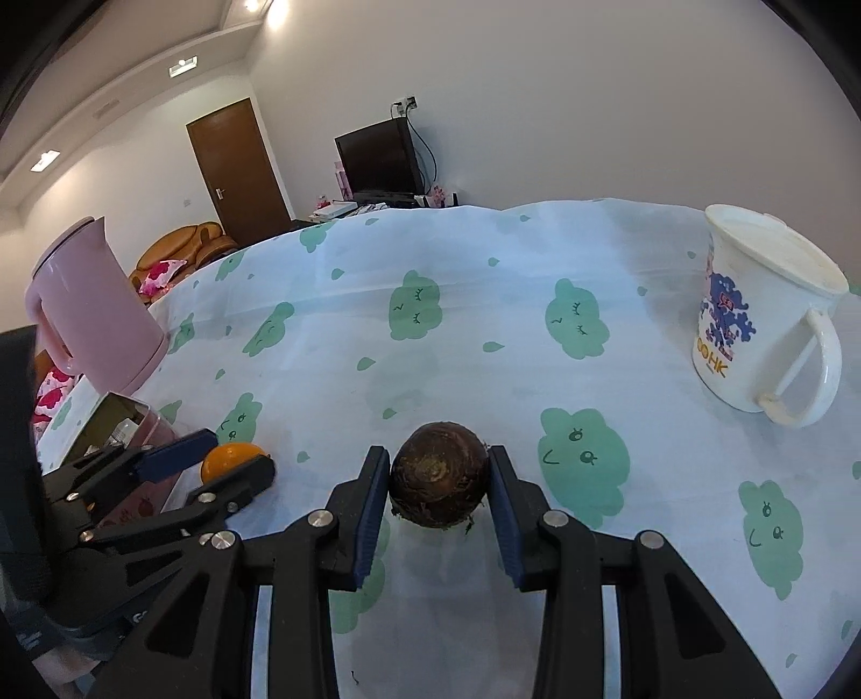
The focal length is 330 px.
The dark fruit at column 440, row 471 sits 105 millimeters from the camera.
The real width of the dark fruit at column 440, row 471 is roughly 34 millimeters.
